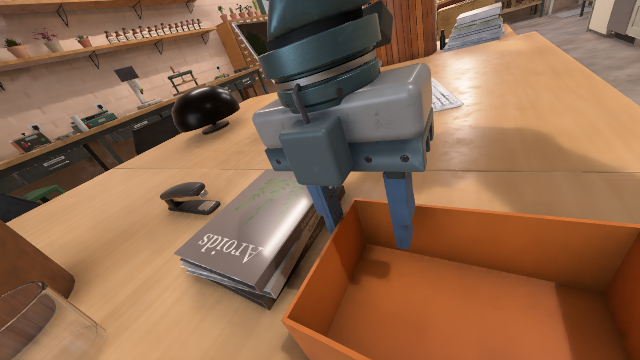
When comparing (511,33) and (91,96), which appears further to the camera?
(91,96)

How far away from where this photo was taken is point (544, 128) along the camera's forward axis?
1.173ft

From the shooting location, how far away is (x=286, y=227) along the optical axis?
0.271 m

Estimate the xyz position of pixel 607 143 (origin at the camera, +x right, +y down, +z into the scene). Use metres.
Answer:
(0.368, -0.047, 0.293)

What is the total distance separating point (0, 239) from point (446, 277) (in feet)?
1.825

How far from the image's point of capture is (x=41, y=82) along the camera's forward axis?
2192mm

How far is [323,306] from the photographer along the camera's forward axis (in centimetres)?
19.3

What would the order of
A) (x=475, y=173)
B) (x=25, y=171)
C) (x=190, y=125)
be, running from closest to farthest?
(x=475, y=173) < (x=190, y=125) < (x=25, y=171)

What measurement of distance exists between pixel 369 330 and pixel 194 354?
0.566ft

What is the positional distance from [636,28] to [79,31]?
17.853ft

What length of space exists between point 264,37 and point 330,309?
598mm

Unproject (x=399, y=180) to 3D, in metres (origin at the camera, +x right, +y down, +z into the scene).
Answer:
(0.052, 0.000, 0.149)

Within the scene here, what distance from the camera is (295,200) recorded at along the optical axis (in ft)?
1.027

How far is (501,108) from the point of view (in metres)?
0.451

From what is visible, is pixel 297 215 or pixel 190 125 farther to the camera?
pixel 190 125

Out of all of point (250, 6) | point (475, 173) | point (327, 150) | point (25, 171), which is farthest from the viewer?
point (250, 6)

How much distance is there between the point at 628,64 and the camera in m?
1.973

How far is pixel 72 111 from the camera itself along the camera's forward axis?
7.774ft

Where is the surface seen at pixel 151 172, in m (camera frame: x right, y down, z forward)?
(-0.601, -0.027, 0.817)

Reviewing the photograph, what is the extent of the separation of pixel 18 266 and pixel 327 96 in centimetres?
48.7

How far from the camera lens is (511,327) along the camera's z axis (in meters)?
0.168

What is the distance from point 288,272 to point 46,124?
334.7cm
